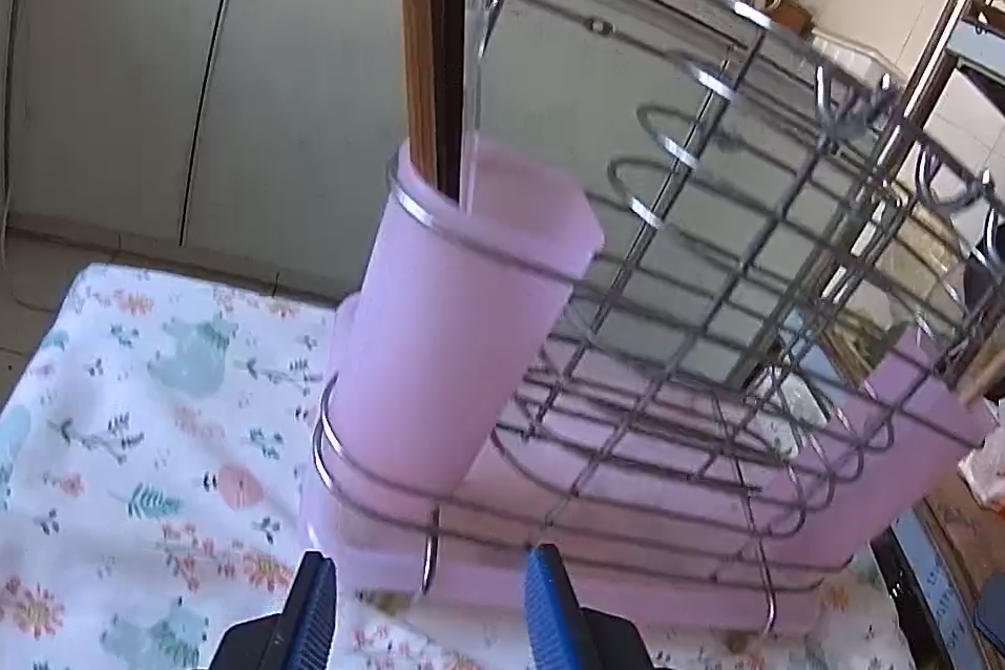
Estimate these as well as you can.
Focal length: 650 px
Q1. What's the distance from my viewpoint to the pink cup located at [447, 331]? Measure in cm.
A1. 17.6 centimetres

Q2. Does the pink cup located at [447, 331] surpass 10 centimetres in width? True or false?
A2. False

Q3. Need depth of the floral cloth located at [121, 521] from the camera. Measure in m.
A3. 0.234 metres

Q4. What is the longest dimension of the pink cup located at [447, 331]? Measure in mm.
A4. 131 millimetres

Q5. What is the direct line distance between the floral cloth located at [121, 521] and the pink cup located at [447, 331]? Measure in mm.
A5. 155 millimetres

